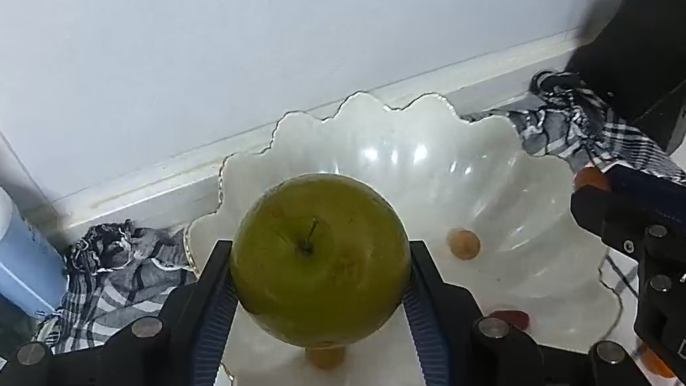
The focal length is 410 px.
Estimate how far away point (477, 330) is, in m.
0.075
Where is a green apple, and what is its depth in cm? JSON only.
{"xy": [322, 251], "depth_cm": 9.2}
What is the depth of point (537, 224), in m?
0.276
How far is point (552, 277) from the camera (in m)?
0.249
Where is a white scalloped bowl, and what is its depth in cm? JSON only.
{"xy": [448, 172], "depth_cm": 32.8}
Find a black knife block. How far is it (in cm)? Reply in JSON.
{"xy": [648, 64], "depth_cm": 32.4}
